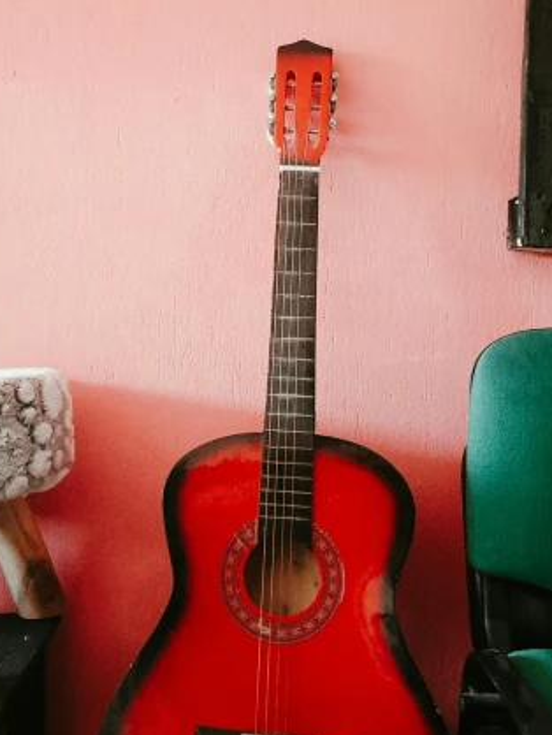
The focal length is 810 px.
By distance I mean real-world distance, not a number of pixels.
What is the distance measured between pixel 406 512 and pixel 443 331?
13.8 inches

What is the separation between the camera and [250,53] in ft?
4.45

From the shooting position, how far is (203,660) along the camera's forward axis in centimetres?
115

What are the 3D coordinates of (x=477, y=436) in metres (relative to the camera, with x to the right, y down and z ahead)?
(0.29, 0.10, 1.19)

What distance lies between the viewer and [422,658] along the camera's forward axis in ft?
4.68

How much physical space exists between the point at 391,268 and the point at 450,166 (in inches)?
8.1

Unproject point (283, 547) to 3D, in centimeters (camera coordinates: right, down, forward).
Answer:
(1, 26, 120)

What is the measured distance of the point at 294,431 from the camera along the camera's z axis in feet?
3.94

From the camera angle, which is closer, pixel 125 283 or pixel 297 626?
pixel 297 626

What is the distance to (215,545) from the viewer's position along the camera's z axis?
1.19m

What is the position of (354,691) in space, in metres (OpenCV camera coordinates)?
(0.10, 0.43, 1.13)

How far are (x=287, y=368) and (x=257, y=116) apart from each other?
1.51 ft

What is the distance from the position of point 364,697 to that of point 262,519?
27cm

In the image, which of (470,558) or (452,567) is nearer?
(470,558)

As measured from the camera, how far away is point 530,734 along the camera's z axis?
34.2 inches

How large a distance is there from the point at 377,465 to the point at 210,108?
66 centimetres

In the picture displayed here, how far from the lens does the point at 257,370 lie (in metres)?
1.39

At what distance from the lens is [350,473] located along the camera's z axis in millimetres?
1212

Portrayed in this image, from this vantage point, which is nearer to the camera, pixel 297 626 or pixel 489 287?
pixel 297 626

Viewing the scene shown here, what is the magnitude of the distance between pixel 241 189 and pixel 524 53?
0.53m

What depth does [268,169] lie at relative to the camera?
1368 millimetres
